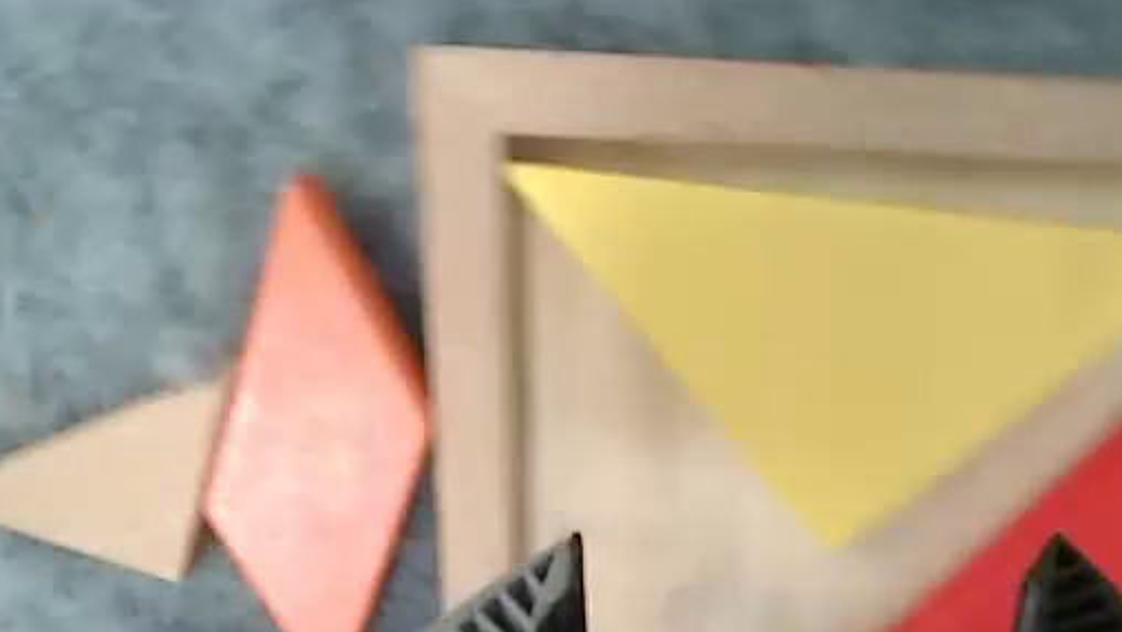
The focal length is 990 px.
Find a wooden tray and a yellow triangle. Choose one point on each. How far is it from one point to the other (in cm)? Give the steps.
Wooden tray: pixel (866, 98), depth ≈ 12.6 cm
Yellow triangle: pixel (866, 330), depth ≈ 13.7 cm
Gap in the image plane ≈ 2.8 cm
Depth gap = 13.7 − 12.6 = 1.1 cm
Straight-line distance = √(gap in the image plane² + depth gap²) = √(2.8² + 1.1²) = 3.0 cm
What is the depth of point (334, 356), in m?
0.132
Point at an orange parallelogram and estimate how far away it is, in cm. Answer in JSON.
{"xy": [314, 429], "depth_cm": 13.5}
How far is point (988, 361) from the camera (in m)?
0.140
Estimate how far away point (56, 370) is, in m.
0.138
